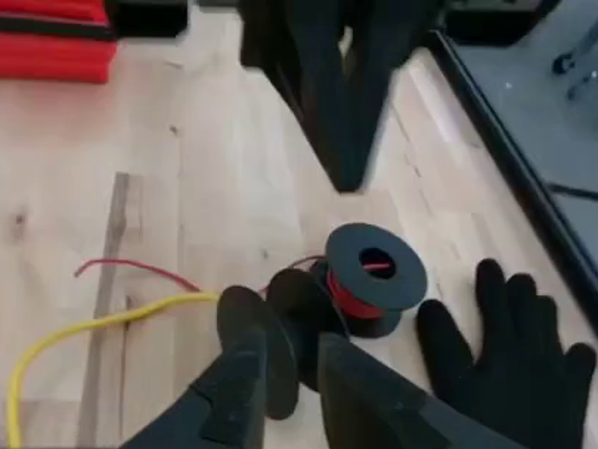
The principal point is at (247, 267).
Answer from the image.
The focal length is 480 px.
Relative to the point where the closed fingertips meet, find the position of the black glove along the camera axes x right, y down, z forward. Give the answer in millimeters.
152, 54, 176
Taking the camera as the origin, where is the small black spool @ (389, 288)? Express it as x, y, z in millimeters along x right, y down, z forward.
83, 12, 284
